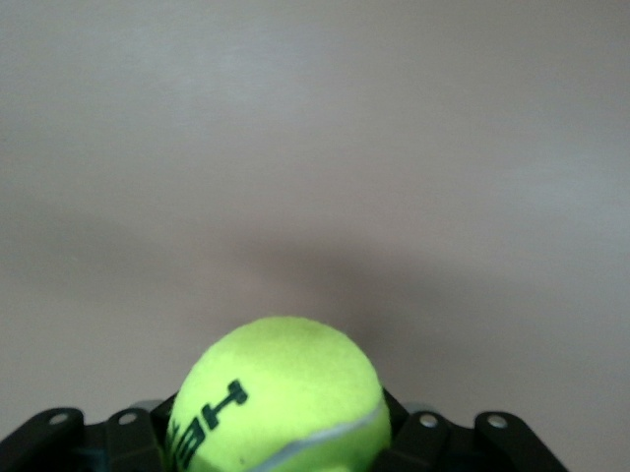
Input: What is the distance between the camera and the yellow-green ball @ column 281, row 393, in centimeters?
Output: Approximately 9.5 cm.
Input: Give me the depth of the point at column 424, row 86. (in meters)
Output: Estimated at 0.280 m.
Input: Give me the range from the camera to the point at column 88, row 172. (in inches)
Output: Looks like 10.9 in.
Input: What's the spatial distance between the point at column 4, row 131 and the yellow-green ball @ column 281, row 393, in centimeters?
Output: It's about 29.9 cm.
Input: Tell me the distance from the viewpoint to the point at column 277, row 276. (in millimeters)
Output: Estimated at 301 mm.
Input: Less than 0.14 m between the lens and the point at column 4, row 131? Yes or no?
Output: No
